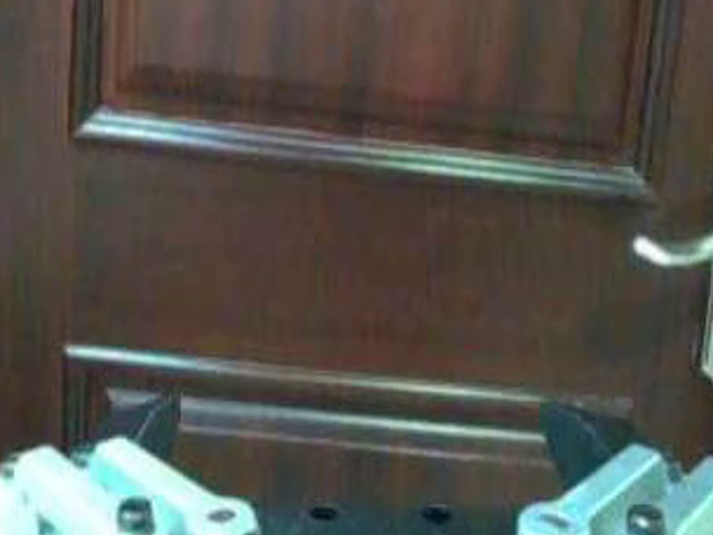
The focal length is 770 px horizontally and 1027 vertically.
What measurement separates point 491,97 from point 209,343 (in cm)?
25.3

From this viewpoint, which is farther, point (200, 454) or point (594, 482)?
point (200, 454)

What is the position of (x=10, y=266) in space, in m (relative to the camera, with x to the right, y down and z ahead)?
(-0.261, -0.001, 0.566)

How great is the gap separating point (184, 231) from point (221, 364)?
8.3 cm

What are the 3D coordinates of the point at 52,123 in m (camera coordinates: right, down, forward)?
(-0.224, -0.080, 0.548)

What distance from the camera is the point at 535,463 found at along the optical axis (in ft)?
2.019

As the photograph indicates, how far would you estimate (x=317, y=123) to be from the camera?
560 millimetres

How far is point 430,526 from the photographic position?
15.0cm

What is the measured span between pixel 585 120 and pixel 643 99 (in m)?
0.045

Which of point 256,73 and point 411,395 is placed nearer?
point 256,73

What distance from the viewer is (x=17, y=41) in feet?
1.757

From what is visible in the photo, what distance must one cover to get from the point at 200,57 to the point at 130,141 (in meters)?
0.070

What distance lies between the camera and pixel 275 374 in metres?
0.593

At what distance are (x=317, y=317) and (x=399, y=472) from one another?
0.373 ft

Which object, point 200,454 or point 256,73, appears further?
point 200,454

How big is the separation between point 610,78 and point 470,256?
0.143 metres

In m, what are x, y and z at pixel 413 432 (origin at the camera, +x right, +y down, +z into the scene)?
(0.043, 0.094, 0.607)

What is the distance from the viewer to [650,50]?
56.3cm

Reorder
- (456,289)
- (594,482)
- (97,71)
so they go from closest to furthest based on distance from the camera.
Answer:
(594,482) < (97,71) < (456,289)

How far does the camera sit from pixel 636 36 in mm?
560

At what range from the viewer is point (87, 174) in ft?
1.827

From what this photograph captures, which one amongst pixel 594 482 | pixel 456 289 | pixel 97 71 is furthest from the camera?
pixel 456 289

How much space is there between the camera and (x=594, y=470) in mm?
165
